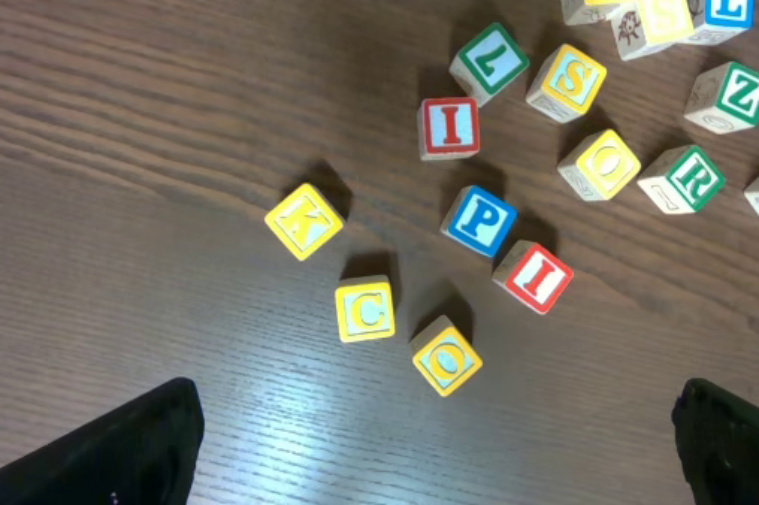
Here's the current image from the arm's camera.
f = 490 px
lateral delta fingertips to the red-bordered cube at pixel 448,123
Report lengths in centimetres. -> right 0.8 cm
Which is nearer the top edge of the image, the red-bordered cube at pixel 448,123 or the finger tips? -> the red-bordered cube at pixel 448,123
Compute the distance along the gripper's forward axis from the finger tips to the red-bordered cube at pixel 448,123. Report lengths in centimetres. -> about 19.0 cm
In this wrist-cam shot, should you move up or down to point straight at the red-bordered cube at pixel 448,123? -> up
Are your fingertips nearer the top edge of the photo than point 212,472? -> yes
